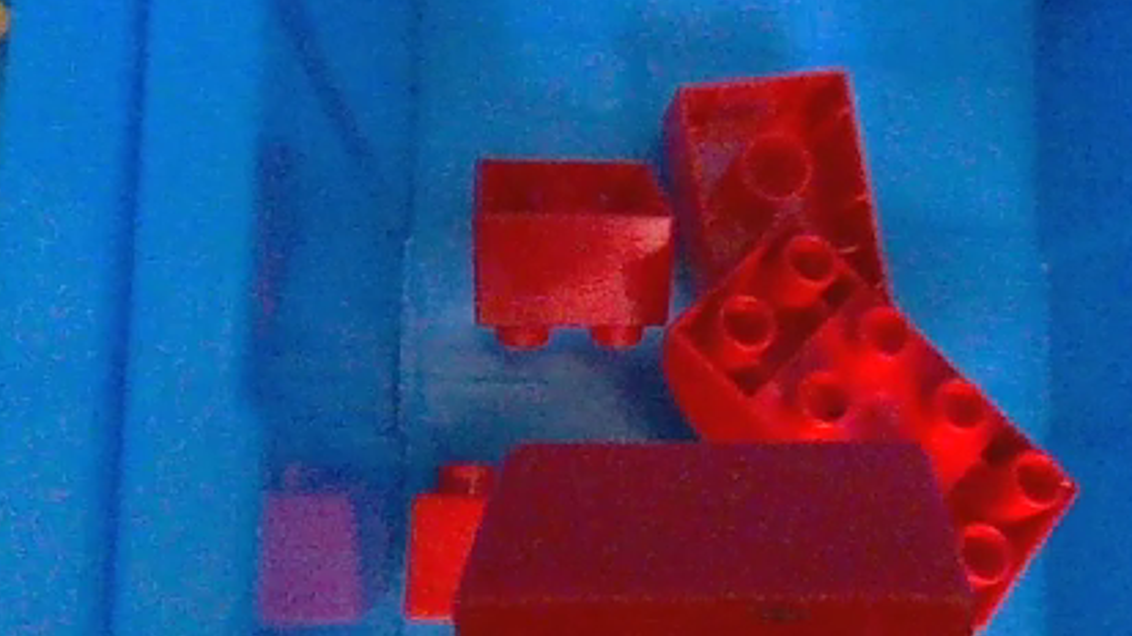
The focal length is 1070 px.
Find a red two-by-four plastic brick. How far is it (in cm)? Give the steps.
Location: (766, 149)
Opposite edges: (679, 198), (864, 174)
Apparent size = sqrt((864 - 679)^2 + (198 - 174)^2) = 187 px
Physical size ≈ 3.3 cm
Distance = focal length * physical size / apparent size = 1070 * 3.3 / 187 = 18.9 cm
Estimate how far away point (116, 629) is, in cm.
8.5
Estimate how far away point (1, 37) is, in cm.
18.5
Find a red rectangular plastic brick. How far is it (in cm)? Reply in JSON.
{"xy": [716, 634], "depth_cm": 6.1}
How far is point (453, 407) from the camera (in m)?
0.196
